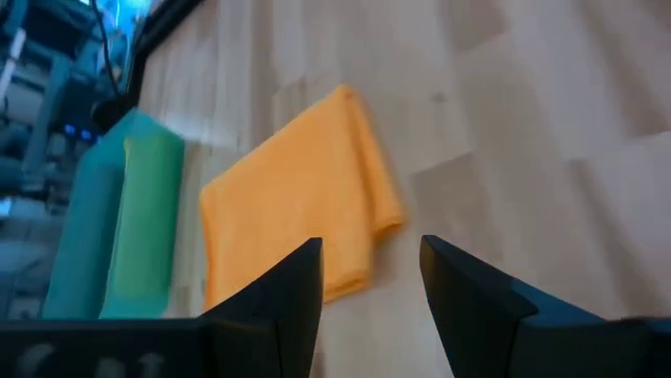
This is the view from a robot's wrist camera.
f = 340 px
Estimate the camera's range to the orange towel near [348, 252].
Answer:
Maybe 0.228 m.
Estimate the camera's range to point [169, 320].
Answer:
Maybe 0.036 m.
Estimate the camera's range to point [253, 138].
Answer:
Maybe 0.366 m.
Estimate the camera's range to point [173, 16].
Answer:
Maybe 0.594 m.
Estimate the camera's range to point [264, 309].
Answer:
Maybe 0.062 m.
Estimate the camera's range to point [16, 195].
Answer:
Maybe 2.450 m.
